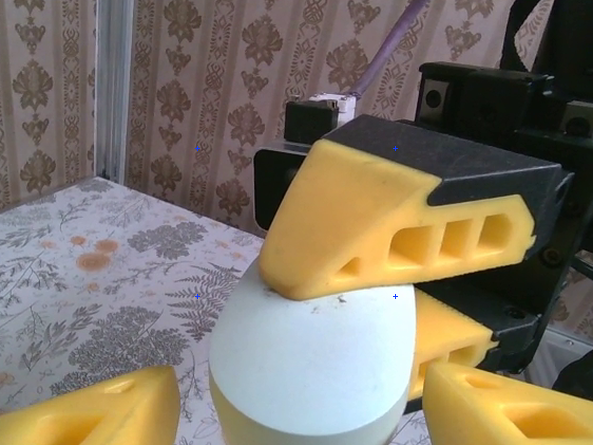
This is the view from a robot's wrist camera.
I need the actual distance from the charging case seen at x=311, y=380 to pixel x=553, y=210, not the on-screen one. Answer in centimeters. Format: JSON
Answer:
{"answer_cm": 7.7}
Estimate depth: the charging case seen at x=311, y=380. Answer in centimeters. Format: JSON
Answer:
{"answer_cm": 7.1}
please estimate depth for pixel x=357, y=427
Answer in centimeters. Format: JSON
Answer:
{"answer_cm": 6.6}
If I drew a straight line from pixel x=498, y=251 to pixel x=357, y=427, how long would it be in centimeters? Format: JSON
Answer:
{"answer_cm": 5.8}
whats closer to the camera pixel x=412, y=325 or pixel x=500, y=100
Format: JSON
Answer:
{"answer": "pixel x=412, y=325"}
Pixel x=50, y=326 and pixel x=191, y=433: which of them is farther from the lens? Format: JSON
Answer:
{"answer": "pixel x=50, y=326"}
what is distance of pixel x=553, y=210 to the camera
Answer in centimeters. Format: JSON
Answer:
{"answer_cm": 10.4}
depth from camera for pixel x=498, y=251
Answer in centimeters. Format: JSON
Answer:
{"answer_cm": 9.9}
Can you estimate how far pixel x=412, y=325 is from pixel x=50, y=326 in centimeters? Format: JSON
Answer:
{"answer_cm": 44.9}
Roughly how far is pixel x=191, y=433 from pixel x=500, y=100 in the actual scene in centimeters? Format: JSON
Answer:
{"answer_cm": 35.7}
